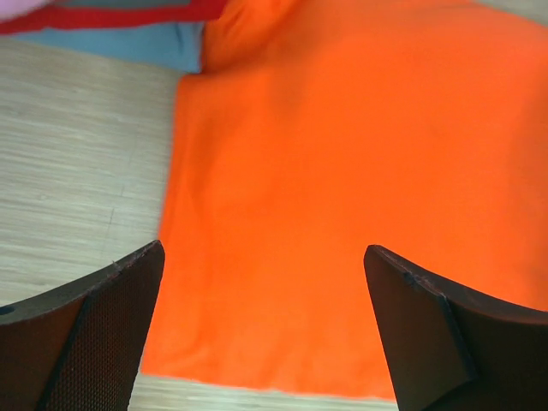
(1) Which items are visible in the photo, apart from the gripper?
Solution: A large orange cloth and some blue, red and pink items are visible on a pale, wood-grained surface.
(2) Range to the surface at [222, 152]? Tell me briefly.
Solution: The surface at [222, 152] sits about 309 mm away.
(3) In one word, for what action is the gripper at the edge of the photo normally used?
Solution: Grasping
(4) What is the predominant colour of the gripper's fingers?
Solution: Black
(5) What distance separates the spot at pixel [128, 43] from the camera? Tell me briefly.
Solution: The camera is 257 mm from the spot at pixel [128, 43].
